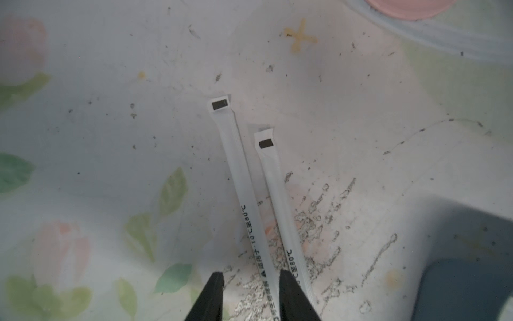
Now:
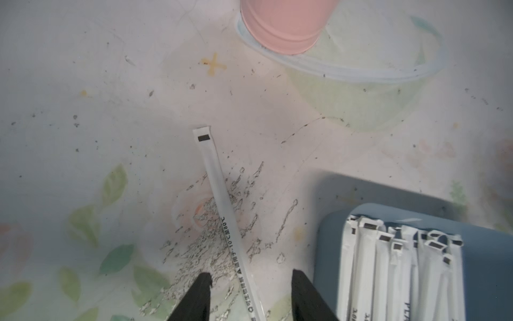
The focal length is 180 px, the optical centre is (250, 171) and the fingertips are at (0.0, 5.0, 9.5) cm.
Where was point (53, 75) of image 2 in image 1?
[110, 52]
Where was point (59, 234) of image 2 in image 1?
[116, 242]
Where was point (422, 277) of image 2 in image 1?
out of view
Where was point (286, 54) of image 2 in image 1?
[407, 19]
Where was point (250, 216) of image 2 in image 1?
[330, 248]
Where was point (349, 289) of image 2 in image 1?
out of view
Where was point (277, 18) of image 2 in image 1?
out of view
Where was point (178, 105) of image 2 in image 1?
[250, 94]
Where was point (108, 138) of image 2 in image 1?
[167, 134]
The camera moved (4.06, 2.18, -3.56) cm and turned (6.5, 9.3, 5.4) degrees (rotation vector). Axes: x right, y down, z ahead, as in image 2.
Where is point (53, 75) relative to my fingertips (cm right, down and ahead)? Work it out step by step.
In image 1: (110, 52)
Lens distortion: small
With the camera's turn undone = (110, 52) rotated by (-6.5, -9.3, -5.4) degrees = (57, 79)
Disparity in x = 57 − 53 = 4 px, too small to triangulate
Estimated depth ≈ 14.7 cm
Right of the camera ≈ -16.1 cm
Down from the camera ≈ -7.4 cm
Offset = (right, down, depth) − fingertips = (-16.1, -7.4, 14.7) − (0.0, 5.0, 9.5) = (-16.1, -12.4, 5.2) cm
Is that point where the fingertips would close? no
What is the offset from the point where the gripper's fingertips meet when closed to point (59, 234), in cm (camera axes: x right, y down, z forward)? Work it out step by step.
In image 1: (116, 242)
Lens distortion: small
With the camera's turn undone = (116, 242) rotated by (-6.5, -9.3, -5.4) degrees = (63, 298)
Disparity in y = 298 − 234 = 64 px
Pixels from centre = 298 − 171 = 127 px
Depth = (focal length × move down − pixels from centre × move ahead) / disparity = (180 × 2.18 − 127 × (-3.56)) / 64 = (392.4 − (-452.12)) / 64 = 844.52 / 64 = 13.2 cm
Right of the camera ≈ -14.1 cm
Down from the camera ≈ 4.3 cm
Offset = (right, down, depth) − fingertips = (-14.1, 4.3, 13.2) − (0.0, 5.0, 9.5) = (-14.1, -0.7, 3.7) cm
Is that point where the fingertips would close? no
